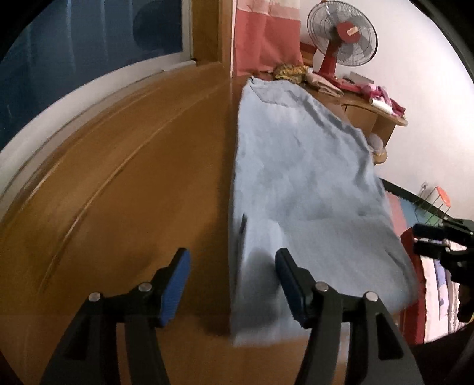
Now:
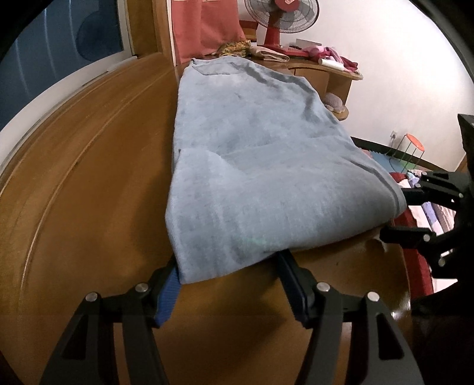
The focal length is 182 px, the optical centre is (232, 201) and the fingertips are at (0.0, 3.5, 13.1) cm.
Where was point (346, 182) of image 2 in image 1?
[379, 281]
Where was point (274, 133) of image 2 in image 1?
[328, 202]
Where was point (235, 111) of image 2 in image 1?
[293, 162]
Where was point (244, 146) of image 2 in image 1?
[299, 212]
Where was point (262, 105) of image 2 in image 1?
[319, 160]
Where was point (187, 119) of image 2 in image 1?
[247, 163]
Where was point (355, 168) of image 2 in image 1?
[389, 263]
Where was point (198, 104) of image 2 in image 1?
[257, 142]
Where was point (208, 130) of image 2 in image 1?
[267, 186]
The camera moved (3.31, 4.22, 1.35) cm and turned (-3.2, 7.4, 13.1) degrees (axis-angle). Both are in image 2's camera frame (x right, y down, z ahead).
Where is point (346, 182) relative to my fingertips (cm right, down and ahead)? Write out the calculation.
Match in image 1: (379, 281)
Lens distortion: too large to triangulate
Depth by eye ≈ 11.5 cm
Right of the camera ≈ 8.4 cm
Down from the camera ≈ -1.4 cm
From the fingertips = (right, down, depth) − fingertips = (8.4, -1.4, 11.5) − (0.0, 3.5, 13.1) = (8.4, -4.9, -1.6) cm
Between the fingers? no
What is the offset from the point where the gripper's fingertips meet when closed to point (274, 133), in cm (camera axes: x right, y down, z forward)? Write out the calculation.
Match in image 1: (328, 202)
Lens distortion: noticeable, but triangulation still works here
Without the rotation = (328, 202) rotated by (3.2, -7.4, -13.1) degrees = (297, 174)
Shift in y = 174 − 133 = 41 px
Pixels from centre = 174 − 201 = -27 px
Depth = (focal length × move down − pixels from centre × move ahead) / shift = (182 × 4.22 − (-27) × 1.35) / 41 = (768.04 − (-36.45)) / 41 = 804.49 / 41 = 19.6 cm
Right of the camera ≈ 4.9 cm
Down from the camera ≈ -7.9 cm
From the fingertips = (right, down, depth) − fingertips = (4.9, -7.9, 19.6) − (0.0, 3.5, 13.1) = (4.9, -11.4, 6.5) cm
Between the fingers? no
